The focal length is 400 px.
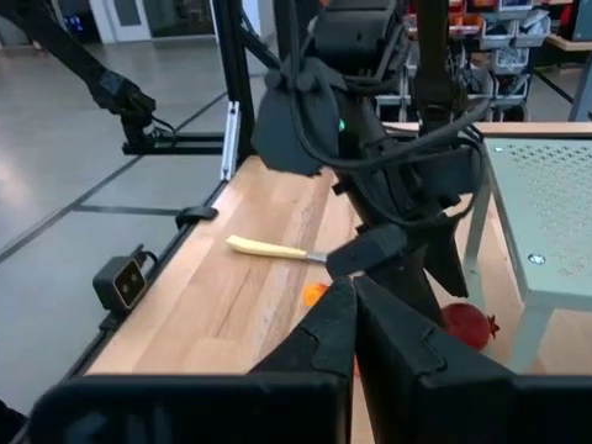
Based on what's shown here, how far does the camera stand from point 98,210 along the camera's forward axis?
93.83 inches

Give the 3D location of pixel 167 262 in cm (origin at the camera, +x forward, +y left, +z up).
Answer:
(52.4, 16.8, -5.2)

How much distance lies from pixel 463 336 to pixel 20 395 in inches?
60.10

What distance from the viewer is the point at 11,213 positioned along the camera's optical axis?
242.8 centimetres

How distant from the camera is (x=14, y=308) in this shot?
170.5 cm

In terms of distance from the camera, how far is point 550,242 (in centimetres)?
24.9

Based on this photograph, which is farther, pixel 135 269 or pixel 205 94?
pixel 205 94

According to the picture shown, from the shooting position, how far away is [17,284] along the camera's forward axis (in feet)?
6.069

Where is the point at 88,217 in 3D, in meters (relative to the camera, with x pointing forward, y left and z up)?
(2.330, 1.199, 0.025)

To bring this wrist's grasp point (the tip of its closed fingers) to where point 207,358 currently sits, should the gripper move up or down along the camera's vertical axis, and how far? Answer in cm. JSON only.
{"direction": "down", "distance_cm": 11.3}

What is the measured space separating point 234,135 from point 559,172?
54.5 cm

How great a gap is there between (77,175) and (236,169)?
2518 millimetres

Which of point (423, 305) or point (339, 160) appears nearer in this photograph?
point (339, 160)

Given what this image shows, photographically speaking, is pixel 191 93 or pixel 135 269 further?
pixel 191 93

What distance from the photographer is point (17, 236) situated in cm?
220.2

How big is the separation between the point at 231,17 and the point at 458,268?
0.557 metres

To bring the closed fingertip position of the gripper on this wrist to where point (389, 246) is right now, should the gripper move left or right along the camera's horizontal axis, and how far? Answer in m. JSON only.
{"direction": "right", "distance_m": 0.046}

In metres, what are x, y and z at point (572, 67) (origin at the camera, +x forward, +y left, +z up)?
(3.397, -2.456, 1.374)

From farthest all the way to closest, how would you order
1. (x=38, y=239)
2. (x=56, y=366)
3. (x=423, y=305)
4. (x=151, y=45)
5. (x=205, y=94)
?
(x=151, y=45) → (x=205, y=94) → (x=38, y=239) → (x=56, y=366) → (x=423, y=305)

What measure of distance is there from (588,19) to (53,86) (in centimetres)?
555.2

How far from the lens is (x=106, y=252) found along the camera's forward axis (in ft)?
6.594

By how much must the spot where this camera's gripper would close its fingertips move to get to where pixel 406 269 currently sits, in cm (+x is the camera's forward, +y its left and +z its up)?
(17.4, -6.5, -1.5)

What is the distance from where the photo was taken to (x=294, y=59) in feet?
0.874

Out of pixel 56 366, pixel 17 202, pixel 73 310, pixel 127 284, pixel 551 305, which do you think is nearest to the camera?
pixel 551 305

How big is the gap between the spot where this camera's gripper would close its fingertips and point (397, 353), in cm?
4.5

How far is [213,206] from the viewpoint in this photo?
63.9 centimetres

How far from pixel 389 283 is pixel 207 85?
413.7 centimetres
